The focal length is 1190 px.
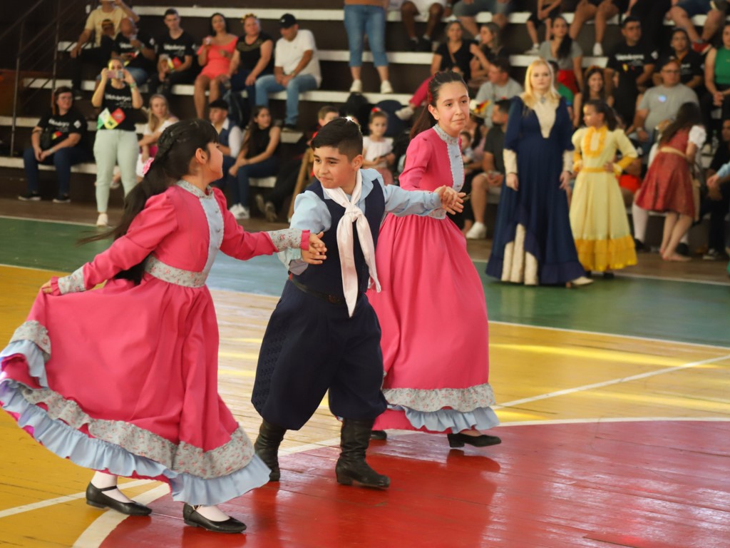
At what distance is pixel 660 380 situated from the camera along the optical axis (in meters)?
6.42

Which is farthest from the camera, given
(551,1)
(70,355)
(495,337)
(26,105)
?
(26,105)

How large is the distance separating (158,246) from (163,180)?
23 cm

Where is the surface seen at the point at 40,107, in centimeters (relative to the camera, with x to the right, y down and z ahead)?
(-480, -247, 1768)

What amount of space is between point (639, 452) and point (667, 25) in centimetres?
970

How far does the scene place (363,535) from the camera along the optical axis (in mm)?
3719

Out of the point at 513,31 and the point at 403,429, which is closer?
the point at 403,429

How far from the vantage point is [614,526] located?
3.89 meters

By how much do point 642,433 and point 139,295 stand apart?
8.18 feet

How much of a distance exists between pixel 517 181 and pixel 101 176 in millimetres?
5356

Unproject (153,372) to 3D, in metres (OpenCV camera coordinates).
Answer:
(-0.66, 0.31, 3.70)

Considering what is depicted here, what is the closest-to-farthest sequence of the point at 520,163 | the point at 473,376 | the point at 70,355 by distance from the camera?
the point at 70,355, the point at 473,376, the point at 520,163

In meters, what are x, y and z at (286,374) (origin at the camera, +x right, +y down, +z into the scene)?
(-0.28, 0.36, 4.21)

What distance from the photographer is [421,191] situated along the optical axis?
459cm

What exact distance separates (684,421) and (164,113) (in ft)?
32.8

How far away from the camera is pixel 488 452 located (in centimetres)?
486

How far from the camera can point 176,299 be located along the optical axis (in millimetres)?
3785

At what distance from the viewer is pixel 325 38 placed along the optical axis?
16260mm

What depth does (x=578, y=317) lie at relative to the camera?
27.9 ft

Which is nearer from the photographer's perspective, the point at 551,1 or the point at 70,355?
the point at 70,355

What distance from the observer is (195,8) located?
17414 mm

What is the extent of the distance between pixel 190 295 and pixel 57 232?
896 centimetres

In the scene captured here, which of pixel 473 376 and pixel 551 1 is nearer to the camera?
pixel 473 376
